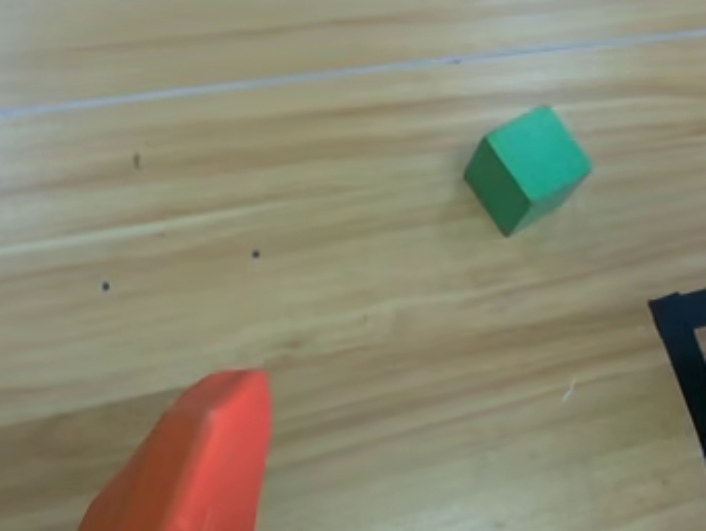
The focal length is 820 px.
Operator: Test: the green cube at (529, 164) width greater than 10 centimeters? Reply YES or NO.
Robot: NO
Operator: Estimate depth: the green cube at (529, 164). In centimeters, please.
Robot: 38.2 centimeters
